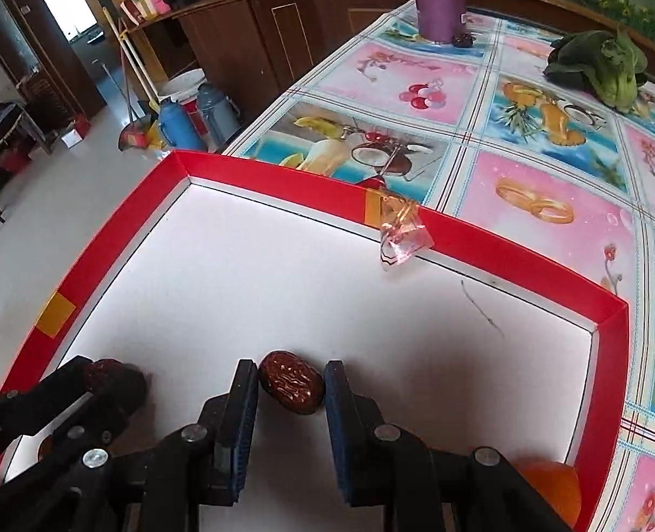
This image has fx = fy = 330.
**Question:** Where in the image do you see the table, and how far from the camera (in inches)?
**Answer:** x=538, y=145, 7.9 inches

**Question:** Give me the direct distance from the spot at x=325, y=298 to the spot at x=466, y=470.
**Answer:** 3.9 inches

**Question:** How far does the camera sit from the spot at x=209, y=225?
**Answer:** 7.2 inches

